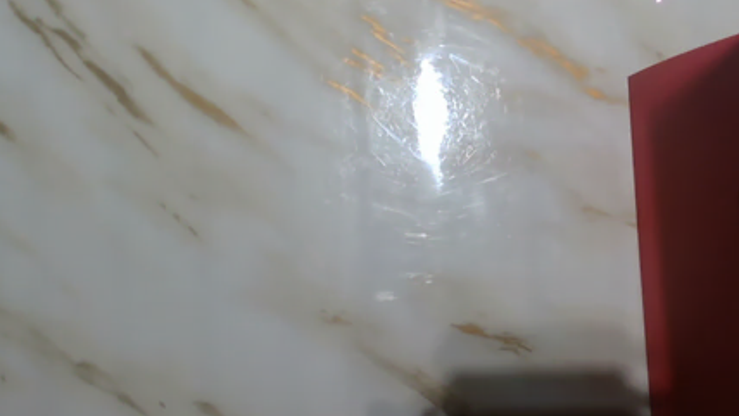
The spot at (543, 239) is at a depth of 42 cm.
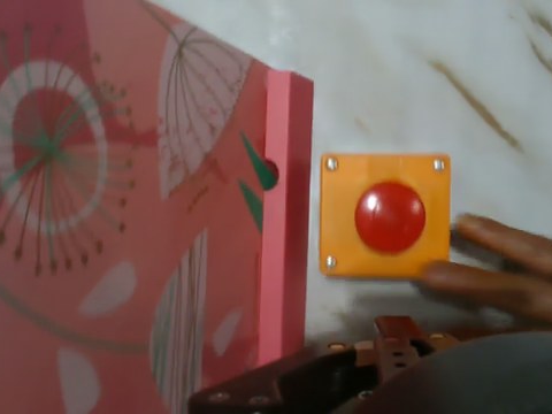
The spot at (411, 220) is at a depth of 30 cm.
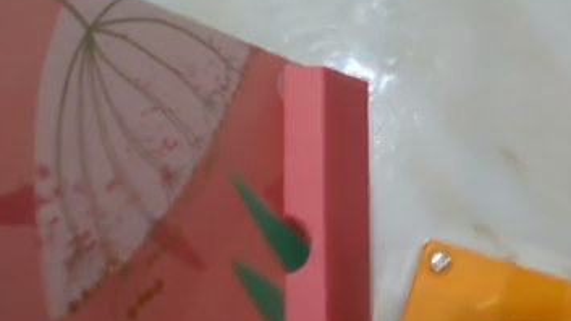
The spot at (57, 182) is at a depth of 19 cm.
